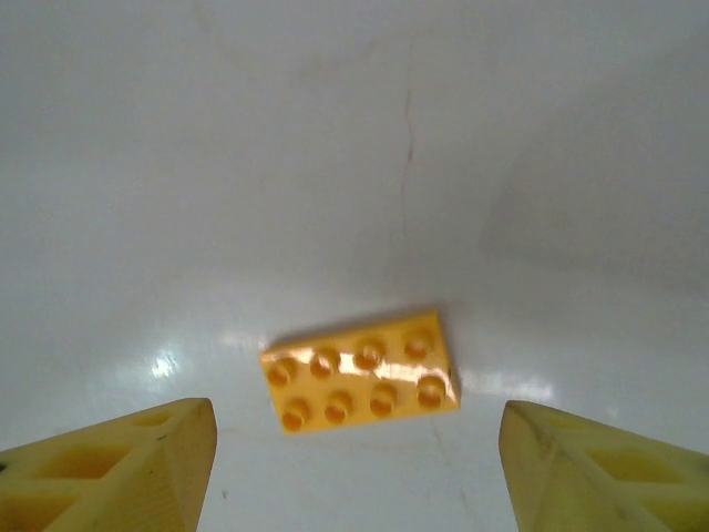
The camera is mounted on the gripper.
1. What is the distance between the camera and the flat yellow lego seen at (360, 371)?
About 0.141m
2. The surface at (294, 71) — depth?
About 0.139m
3. What's the depth of the surface at (677, 242) in this frame?
About 0.121m
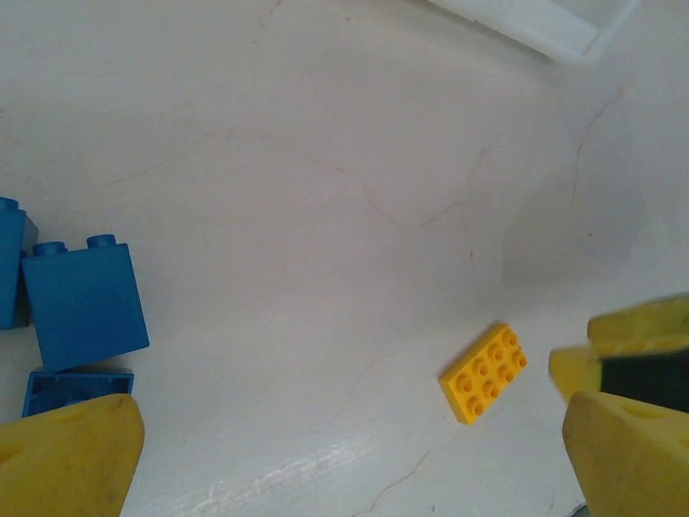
4. What is the distance between the camera and the flat yellow lego seen at (484, 372)?
About 0.257m
5. The surface at (603, 388) — depth?
About 0.166m
6. What's the depth of the surface at (455, 183) in this frame?
About 0.279m
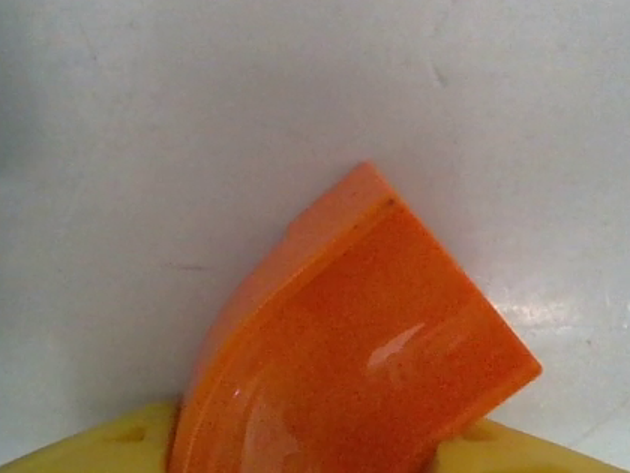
7. What is the distance between the camera and the orange arch seen at (335, 383)?
About 0.075m
8. The surface at (260, 391) — depth?
About 0.074m
9. What's the depth of the surface at (275, 44) in this frame?
About 0.079m
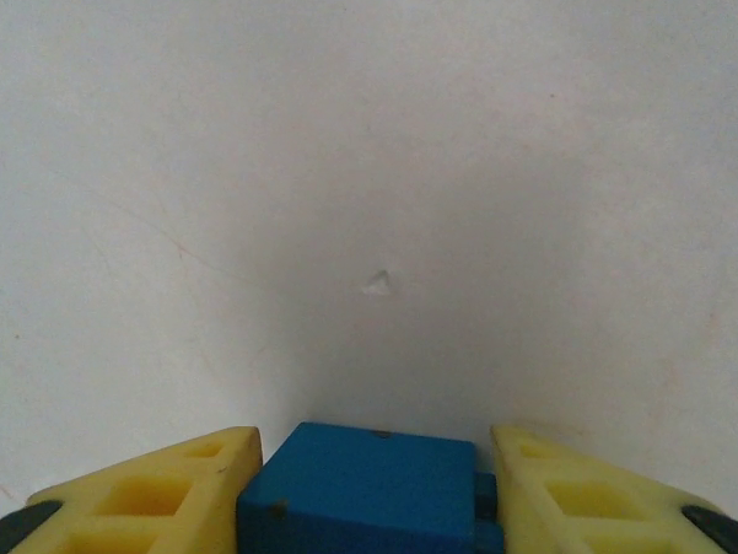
10. What is the distance between the camera and the blue lego seen at (361, 506)?
About 0.076m
11. The surface at (581, 251) — depth?
About 0.090m
12. What's the depth of the surface at (613, 477) in this frame?
About 0.072m
